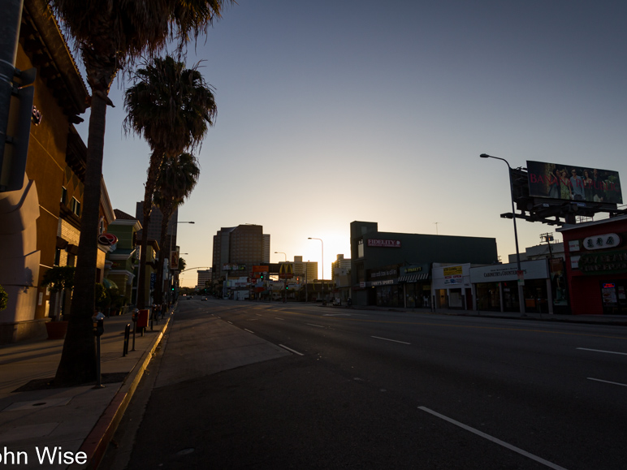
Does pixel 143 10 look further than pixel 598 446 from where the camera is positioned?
Yes

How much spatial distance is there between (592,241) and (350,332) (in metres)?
21.1

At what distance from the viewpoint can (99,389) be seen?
802 cm

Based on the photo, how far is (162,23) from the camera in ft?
30.5

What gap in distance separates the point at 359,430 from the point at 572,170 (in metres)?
38.7

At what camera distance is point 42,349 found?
1409cm

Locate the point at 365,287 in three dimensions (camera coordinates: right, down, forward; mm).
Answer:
(8228, 8307, 61479)

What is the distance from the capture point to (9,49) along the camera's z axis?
12.0 ft

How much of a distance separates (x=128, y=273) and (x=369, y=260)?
33.8m

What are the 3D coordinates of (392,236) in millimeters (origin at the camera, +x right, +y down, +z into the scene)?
(12867, 273, 62689)

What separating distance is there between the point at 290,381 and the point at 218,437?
3.22 meters

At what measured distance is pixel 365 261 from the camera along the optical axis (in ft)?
201

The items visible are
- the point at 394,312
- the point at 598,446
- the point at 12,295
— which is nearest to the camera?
the point at 598,446

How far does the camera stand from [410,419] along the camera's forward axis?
5544 millimetres

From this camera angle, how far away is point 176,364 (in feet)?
39.0

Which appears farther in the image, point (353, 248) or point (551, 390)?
point (353, 248)

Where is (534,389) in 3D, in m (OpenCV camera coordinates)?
(3.90, 2.72, 6.68)

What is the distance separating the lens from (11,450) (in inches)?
190

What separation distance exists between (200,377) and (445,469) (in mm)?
7147

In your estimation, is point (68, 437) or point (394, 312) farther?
point (394, 312)

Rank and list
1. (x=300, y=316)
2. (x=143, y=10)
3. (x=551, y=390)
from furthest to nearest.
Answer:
1. (x=300, y=316)
2. (x=143, y=10)
3. (x=551, y=390)

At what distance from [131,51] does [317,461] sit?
9.97m

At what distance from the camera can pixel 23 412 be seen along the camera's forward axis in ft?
21.3
